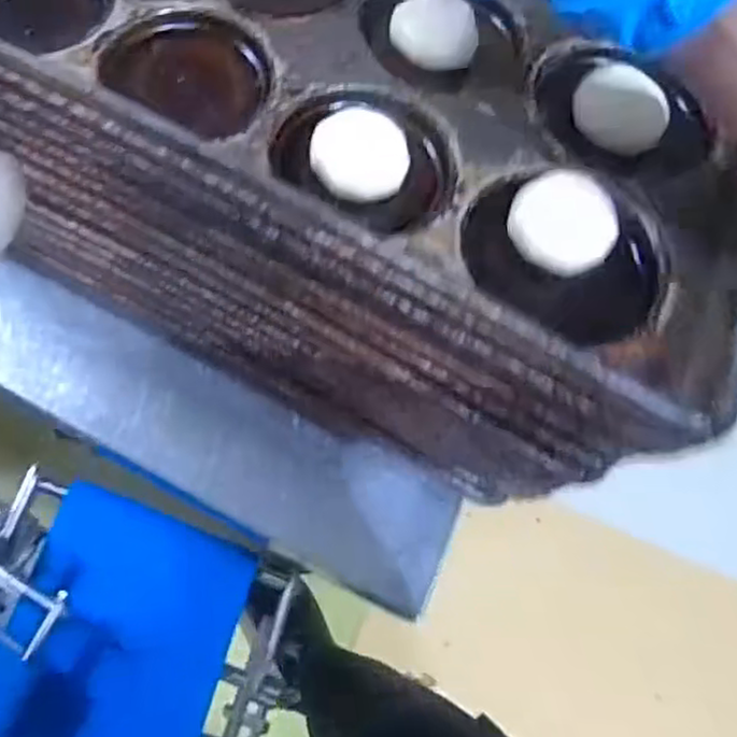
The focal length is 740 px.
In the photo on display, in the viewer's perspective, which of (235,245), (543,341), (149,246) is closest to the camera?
(543,341)

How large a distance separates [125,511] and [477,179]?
523mm

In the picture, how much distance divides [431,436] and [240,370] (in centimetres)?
16.8

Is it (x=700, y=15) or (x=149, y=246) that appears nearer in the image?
(x=700, y=15)

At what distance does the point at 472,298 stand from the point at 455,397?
117 millimetres

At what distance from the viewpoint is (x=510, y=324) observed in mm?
363

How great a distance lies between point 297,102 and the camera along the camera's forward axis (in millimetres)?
414

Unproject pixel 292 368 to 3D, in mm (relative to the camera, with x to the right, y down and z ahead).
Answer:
(-61, -4, 557)

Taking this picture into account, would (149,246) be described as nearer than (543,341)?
No

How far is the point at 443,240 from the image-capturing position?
40.1cm

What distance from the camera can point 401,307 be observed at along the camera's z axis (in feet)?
1.279

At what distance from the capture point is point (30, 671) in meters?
0.676

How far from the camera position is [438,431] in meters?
0.526

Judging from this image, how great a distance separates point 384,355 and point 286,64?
0.186 m

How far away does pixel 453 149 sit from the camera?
1.380ft

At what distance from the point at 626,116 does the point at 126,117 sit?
0.945ft

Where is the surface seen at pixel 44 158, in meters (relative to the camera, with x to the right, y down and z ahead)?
(-0.213, -0.137, 0.442)

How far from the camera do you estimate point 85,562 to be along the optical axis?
2.394 ft

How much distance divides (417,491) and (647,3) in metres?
0.390

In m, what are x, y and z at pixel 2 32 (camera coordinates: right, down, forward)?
(-0.227, -0.208, 0.401)

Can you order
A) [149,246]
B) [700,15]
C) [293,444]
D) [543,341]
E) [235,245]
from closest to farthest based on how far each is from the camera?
[700,15]
[543,341]
[235,245]
[149,246]
[293,444]

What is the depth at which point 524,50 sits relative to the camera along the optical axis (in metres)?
0.462

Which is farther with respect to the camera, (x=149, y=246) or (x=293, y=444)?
(x=293, y=444)
